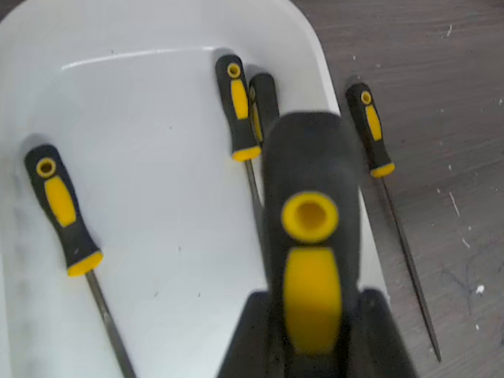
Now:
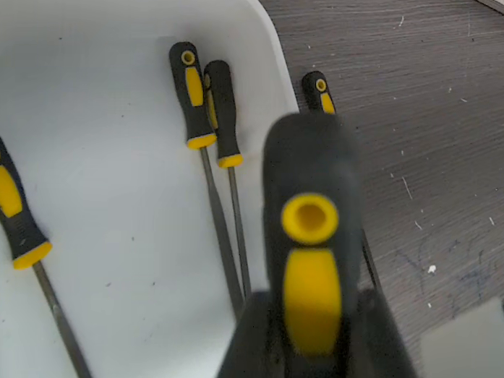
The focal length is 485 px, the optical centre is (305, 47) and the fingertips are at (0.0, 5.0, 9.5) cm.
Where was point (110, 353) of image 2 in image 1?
[157, 361]
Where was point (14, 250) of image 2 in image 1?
[68, 258]
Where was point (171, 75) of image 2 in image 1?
[217, 88]
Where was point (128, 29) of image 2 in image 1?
[177, 43]
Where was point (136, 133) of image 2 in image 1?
[183, 145]
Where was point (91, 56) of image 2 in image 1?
[142, 69]
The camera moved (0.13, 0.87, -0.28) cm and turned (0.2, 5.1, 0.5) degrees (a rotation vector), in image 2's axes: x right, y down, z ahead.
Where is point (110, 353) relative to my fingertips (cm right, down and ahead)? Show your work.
Match in image 1: (157, 361)
Lens distortion: small
Without the rotation = (157, 361) rotated by (-0.2, -5.1, -0.5) degrees = (111, 375)
Parallax in y = 375 - 353 = 22 px
Pixels from centre = 375 - 47 = 328 px
Depth = (focal length × move down - pixels from centre × move ahead) / parallax = (485 × 0.87 - 328 × (-0.28)) / 22 = (421.95 - (-91.84)) / 22 = 513.79 / 22 = 23.4 cm
Right of the camera ≈ -9.4 cm
Down from the camera ≈ 13.9 cm
From the fingertips = (right, down, depth) - fingertips = (-9.4, 13.9, 23.4) - (0.0, 5.0, 9.5) = (-9.4, 8.9, 13.9) cm
Would the fingertips close on that exact spot? no
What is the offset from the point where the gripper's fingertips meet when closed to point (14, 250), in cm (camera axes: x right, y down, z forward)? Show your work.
Match in image 1: (68, 258)
Lens distortion: small
Without the rotation = (68, 258) rotated by (-0.2, -5.1, -0.5) degrees = (14, 273)
Parallax in y = 273 - 250 = 23 px
Pixels from centre = 273 - 47 = 226 px
Depth = (focal length × move down - pixels from centre × move ahead) / parallax = (485 × 0.87 - 226 × (-0.28)) / 23 = (421.95 - (-63.28)) / 23 = 485.23 / 23 = 21.1 cm
Right of the camera ≈ -12.7 cm
Down from the camera ≈ 8.3 cm
From the fingertips = (right, down, depth) - fingertips = (-12.7, 8.3, 21.1) - (0.0, 5.0, 9.5) = (-12.7, 3.3, 11.6) cm
Would the fingertips close on that exact spot? no
